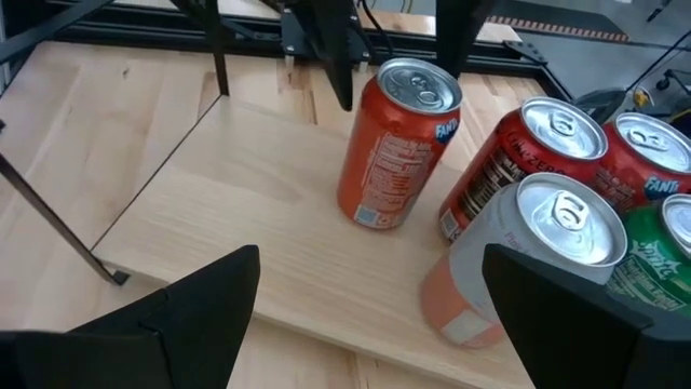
Q: What is the remaining forward travel for the fingers to reach the cans at [389, 178] (centimetres)?
A: 14.6 centimetres
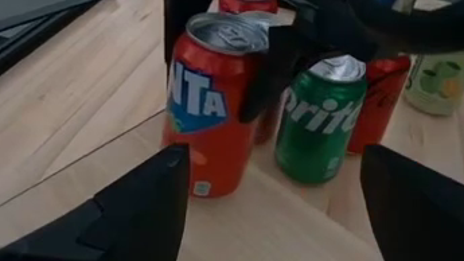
Q: What is the remaining forward travel for the fingers to reach the orange soda can at [209, 106] (centimetres)?
A: 15.9 centimetres
